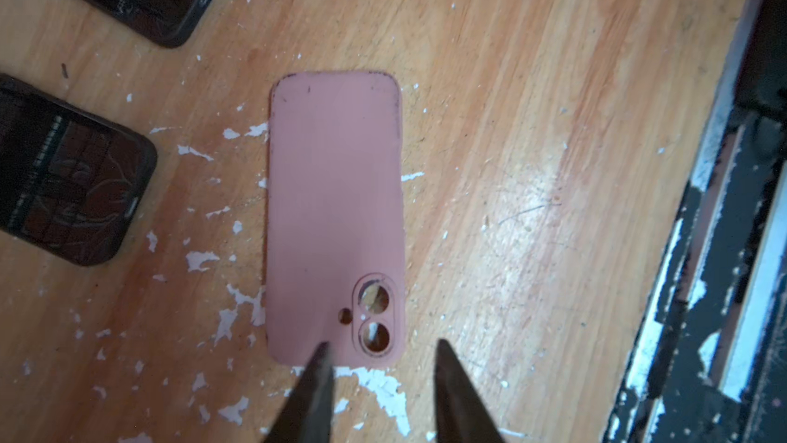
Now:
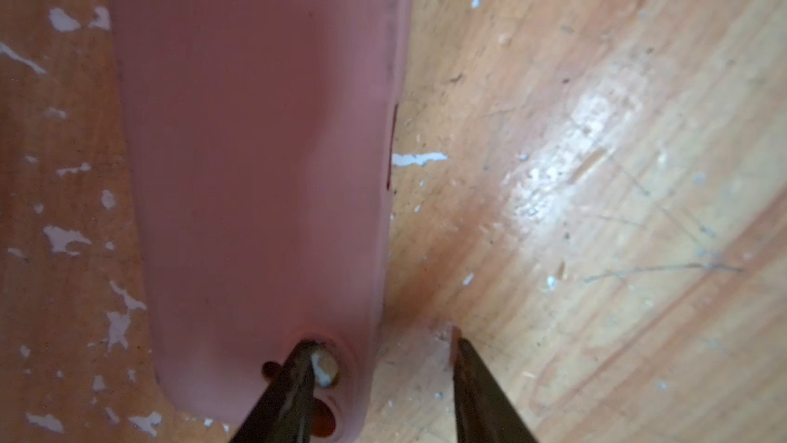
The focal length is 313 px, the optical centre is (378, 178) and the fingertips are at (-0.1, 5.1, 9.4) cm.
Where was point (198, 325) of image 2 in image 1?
[295, 293]
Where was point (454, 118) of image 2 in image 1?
[424, 155]
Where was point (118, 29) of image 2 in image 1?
[274, 131]
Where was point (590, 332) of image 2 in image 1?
[510, 253]
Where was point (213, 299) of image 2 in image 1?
[307, 270]
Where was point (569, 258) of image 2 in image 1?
[489, 213]
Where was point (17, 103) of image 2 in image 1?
[190, 178]
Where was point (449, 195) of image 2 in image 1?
[428, 191]
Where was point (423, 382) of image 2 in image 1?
[433, 309]
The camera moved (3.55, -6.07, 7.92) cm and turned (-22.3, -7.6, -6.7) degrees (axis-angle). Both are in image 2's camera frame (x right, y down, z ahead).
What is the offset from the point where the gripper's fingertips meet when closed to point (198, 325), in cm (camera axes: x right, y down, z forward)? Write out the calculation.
Same point in image 1: (295, 293)
Lens distortion: small
Corrected for the turn = (295, 293) rotated by (22.3, 7.6, 6.7) degrees = (337, 158)
Shift in y = 158 - 325 = -167 px
Pixels from centre = 158 - 178 = -20 px
Depth = (focal length × move down - pixels from centre × move ahead) / shift = (313 × (-6.07) - (-20) × 7.92) / (-167) = (-1899.91 - (-158.4)) / (-167) = -1741.51 / (-167) = 10.4 cm
Right of the camera ≈ -6.0 cm
Down from the camera ≈ 4.6 cm
Offset = (right, down, depth) - fingertips = (-6.0, 4.6, 10.4) - (-0.1, 5.1, 9.4) = (-5.9, -0.5, 1.0) cm
If I closed now, would that point be between the fingertips? no
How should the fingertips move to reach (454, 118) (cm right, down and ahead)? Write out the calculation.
Same point in image 1: (424, 155)
Lens distortion: small
Corrected for the turn = (424, 155) rotated by (22.3, 7.6, 6.7) degrees = (486, 28)
Shift in y = 28 - 118 = -90 px
Pixels from centre = 28 - 178 = -150 px
Depth = (focal length × move down - pixels from centre × move ahead) / shift = (313 × (-6.07) - (-150) × 7.92) / (-90) = (-1899.91 - (-1188)) / (-90) = -711.91 / (-90) = 7.9 cm
Right of the camera = (x - centre x) × depth / focal length = (454 - 378) × 7.9 / 313 = 1.9 cm
Down from the camera = (y - centre y) × depth / focal length = (118 - 178) × 7.9 / 313 = -1.5 cm
Offset = (right, down, depth) - fingertips = (1.9, -1.5, 7.9) - (-0.1, 5.1, 9.4) = (2.0, -6.6, -1.5) cm
If I closed now, would that point be between the fingertips? no
